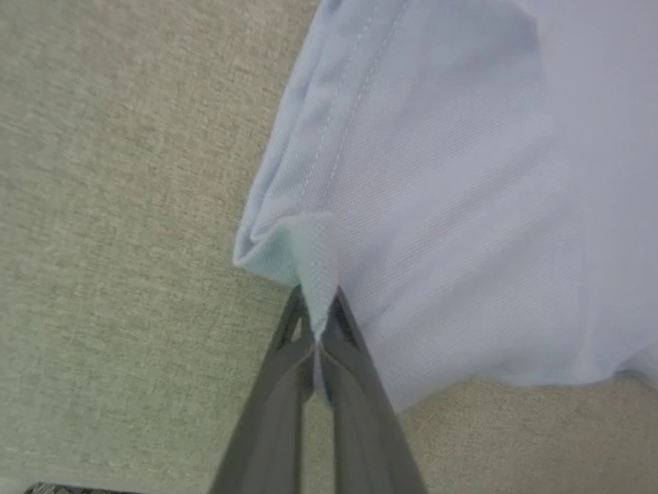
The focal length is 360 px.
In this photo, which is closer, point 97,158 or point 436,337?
point 97,158

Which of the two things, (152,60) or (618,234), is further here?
(618,234)

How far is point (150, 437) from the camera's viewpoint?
0.114 m

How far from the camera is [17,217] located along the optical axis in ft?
0.332

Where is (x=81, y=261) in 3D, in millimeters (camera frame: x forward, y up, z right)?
(106, -4, -73)

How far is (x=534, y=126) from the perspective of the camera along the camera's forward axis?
0.430 ft

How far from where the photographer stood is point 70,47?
0.105m

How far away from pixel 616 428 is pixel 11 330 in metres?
0.258

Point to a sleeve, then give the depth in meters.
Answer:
(377,207), 0.120 meters

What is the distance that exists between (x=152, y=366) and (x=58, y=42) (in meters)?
0.102

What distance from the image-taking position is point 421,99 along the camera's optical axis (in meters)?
0.120

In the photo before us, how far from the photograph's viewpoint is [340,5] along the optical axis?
10.7 centimetres

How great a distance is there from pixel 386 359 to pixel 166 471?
0.259ft

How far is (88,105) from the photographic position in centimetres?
10.6

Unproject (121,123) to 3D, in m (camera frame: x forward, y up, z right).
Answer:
(0.109, 0.038, -0.063)

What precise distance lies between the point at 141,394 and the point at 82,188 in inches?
2.57

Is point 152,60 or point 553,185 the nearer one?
point 152,60

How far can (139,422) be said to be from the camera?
0.113 m
